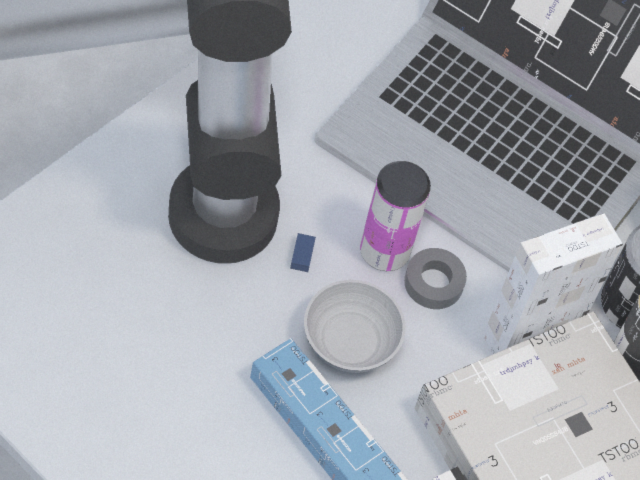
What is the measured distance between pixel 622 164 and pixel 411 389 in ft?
1.181

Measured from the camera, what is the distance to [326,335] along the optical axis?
1.793 m

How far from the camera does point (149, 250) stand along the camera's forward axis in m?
1.825

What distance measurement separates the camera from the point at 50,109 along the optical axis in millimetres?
2731

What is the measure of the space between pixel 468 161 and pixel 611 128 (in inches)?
6.52

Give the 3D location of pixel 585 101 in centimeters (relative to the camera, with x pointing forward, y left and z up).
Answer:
(194.8, -28.8, 15.0)

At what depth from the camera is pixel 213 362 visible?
69.63 inches

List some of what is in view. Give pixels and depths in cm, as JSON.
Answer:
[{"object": "can", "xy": [394, 215], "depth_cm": 174.6}]

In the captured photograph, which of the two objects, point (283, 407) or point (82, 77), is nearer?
point (283, 407)

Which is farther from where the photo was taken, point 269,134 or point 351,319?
point 351,319

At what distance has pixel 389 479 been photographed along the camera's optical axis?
1.687m

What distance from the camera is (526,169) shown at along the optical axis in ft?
6.268

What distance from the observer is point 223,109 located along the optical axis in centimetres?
162.9

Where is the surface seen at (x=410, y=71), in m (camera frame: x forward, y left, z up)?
(1.959, -0.099, 0.184)

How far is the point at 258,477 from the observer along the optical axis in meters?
1.712

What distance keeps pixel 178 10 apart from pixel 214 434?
1.412 ft

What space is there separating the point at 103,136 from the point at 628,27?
1.859 feet

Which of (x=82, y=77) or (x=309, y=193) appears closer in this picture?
(x=309, y=193)
